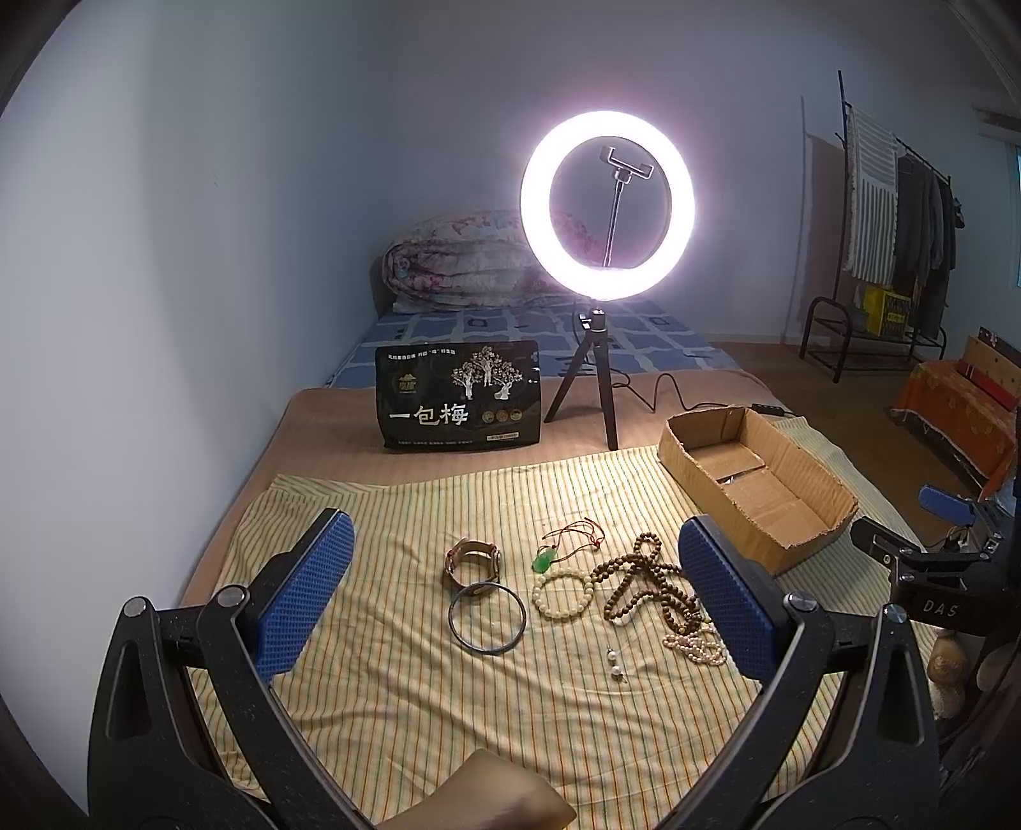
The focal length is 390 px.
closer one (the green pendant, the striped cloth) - The striped cloth
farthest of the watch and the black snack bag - The black snack bag
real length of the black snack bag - 0.24 m
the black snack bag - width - 0.16 m
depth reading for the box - 0.43 m
